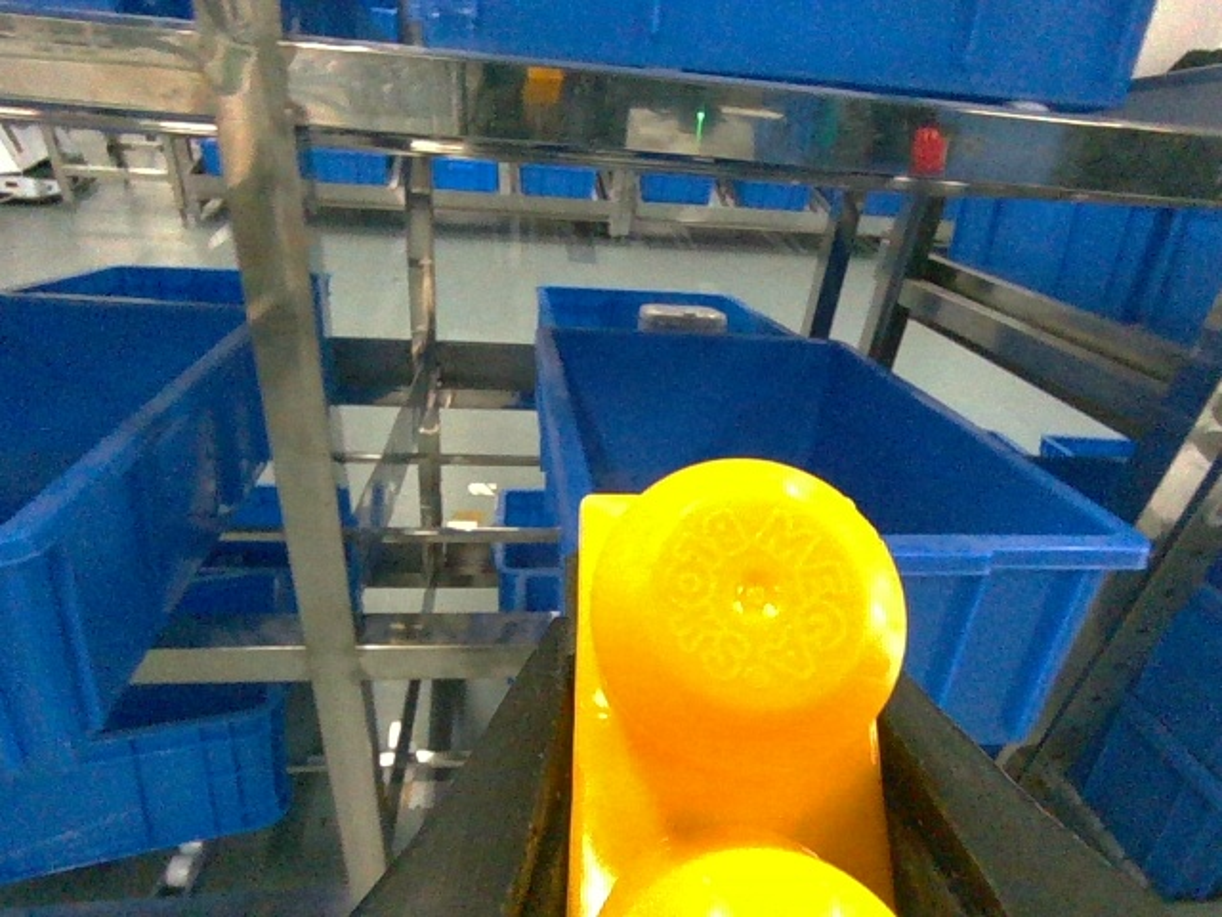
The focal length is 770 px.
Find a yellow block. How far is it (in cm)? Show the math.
Position in the image: (739, 593)
Opposite edges: (577, 685), (888, 694)
Size in the image = √((888 - 577)² + (694 - 685)²) = 311 px
Physical size ≈ 3.0 cm
Distance = focal length · physical size / size in the image = 770 · 3.0 / 311 = 7.4 cm
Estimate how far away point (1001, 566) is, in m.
0.44
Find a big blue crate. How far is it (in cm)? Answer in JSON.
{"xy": [1003, 553], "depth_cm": 44.0}
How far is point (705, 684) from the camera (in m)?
0.07
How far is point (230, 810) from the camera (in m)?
0.86
